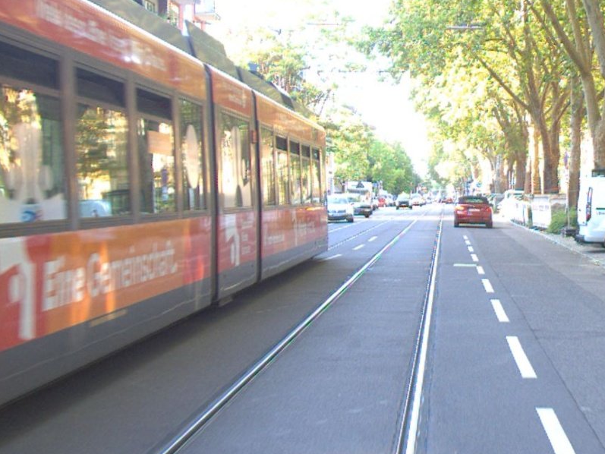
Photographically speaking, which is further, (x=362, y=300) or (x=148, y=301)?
(x=362, y=300)

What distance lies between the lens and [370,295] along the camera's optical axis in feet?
62.0

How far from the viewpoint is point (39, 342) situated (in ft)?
27.0

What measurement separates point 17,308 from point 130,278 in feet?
8.81

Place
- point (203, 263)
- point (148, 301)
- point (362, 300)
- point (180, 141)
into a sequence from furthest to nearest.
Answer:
point (362, 300)
point (203, 263)
point (180, 141)
point (148, 301)

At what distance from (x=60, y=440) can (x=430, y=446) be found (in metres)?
2.40

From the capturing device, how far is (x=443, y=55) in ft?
213

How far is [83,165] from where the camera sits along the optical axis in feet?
30.4

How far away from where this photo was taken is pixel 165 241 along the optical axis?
11.8 meters

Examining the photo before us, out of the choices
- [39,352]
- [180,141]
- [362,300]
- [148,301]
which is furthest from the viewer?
[362,300]

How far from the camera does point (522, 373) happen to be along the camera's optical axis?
10519 millimetres

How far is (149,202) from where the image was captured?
11209mm

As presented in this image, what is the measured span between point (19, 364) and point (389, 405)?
2714 millimetres

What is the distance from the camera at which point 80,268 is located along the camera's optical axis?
9.14 m

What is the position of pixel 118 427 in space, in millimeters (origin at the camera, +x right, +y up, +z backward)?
(-1238, -1295, -8649)

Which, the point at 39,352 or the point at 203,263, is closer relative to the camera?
the point at 39,352

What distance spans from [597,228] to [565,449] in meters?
25.5

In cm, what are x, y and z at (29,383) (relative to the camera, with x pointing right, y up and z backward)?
(-169, -94, -806)

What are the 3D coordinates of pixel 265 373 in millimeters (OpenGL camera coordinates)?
(-322, -1245, -11094)

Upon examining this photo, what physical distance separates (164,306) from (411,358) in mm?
2384

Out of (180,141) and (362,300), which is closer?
(180,141)

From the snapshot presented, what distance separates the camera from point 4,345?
7.58m

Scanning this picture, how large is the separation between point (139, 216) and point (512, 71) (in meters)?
65.3
